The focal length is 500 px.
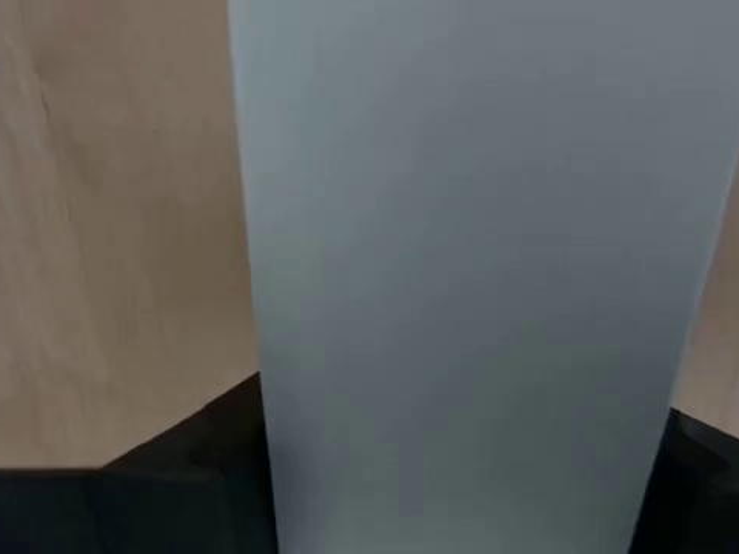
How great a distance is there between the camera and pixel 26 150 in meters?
0.11

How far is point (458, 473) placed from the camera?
0.07 meters

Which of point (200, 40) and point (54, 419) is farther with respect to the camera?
point (54, 419)

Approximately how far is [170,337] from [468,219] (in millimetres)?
94

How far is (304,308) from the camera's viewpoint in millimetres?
63

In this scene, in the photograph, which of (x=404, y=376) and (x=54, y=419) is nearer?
(x=404, y=376)

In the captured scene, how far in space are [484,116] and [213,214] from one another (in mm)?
76

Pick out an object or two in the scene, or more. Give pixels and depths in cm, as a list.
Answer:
- cover [499, 263]: 5.8 cm

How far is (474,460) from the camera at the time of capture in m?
0.07

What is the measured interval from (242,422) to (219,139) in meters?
0.06

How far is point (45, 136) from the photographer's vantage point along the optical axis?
111 millimetres

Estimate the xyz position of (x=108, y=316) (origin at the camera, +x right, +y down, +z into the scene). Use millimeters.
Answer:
(-65, 10, 124)

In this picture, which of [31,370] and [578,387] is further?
[31,370]

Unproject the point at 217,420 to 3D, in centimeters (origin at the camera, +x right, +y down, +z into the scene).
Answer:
(-2.1, 2.0, 7.0)

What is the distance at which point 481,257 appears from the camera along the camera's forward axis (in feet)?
0.19

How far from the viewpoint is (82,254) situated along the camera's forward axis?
120mm

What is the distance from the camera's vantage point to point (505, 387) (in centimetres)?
6.4
